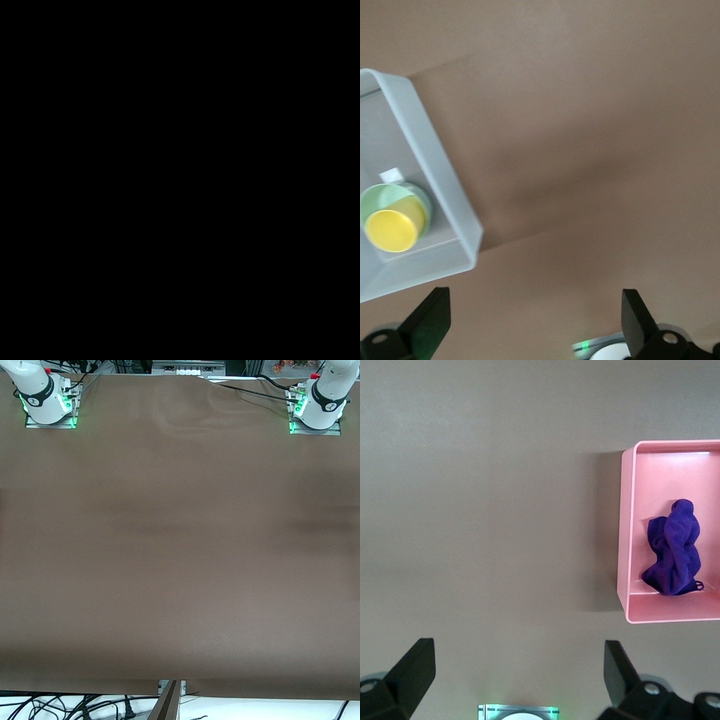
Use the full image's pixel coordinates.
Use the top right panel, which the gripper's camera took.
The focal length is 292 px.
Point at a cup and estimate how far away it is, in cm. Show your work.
Location: (392, 229)
Edges: (388, 207), (408, 248)
Size in the image = sqrt((408 - 388)^2 + (248 - 207)^2) = 46 px
True size: about 7.4 cm
Distance from the camera = focal length * true size / size in the image = 292 * 7.4 / 46 = 47.0 cm
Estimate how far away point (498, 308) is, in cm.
62.7
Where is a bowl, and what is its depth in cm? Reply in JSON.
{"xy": [378, 199], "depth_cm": 53.4}
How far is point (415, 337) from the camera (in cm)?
11.5
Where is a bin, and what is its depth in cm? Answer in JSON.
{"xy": [441, 166], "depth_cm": 47.0}
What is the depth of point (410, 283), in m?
0.48
